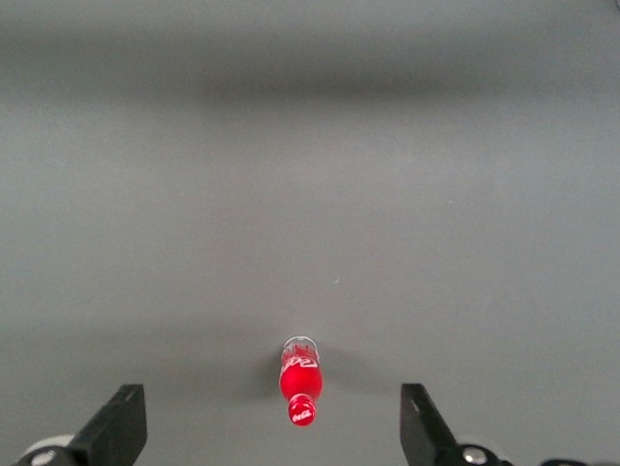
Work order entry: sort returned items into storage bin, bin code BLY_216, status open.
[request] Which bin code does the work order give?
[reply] BLY_216
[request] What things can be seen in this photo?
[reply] A small red bottle and two black gripper fingers
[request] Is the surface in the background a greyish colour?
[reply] Yes, the background surface is grey.
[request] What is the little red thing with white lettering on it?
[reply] A Coca-Cola bottle
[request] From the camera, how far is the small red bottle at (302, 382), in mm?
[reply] roughly 533 mm
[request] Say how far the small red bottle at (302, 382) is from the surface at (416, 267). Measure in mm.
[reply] roughly 232 mm
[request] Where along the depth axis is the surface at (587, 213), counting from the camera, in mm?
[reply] roughly 638 mm
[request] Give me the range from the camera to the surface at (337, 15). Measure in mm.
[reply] roughly 604 mm
